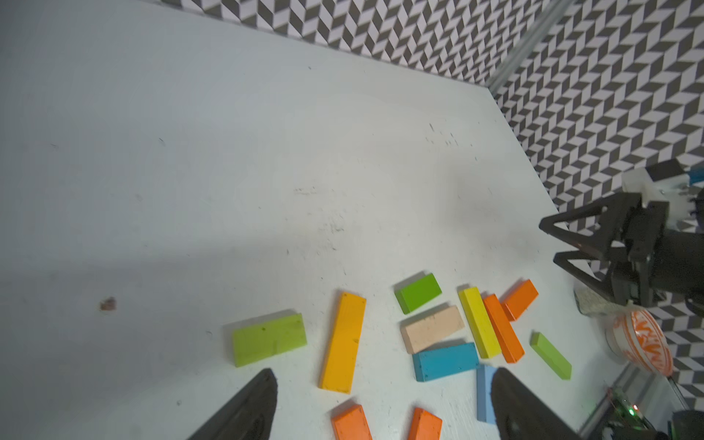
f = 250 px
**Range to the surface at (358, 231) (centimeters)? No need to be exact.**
Somewhere near 33 cm.

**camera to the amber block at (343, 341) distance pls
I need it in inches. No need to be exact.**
Its depth is about 10 in.

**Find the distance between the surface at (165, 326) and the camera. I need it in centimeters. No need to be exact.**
Depth: 21 cm.

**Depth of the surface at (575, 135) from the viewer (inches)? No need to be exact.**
Its depth is about 24 in.

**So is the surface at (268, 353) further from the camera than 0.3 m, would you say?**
no

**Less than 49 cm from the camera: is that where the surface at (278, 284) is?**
yes

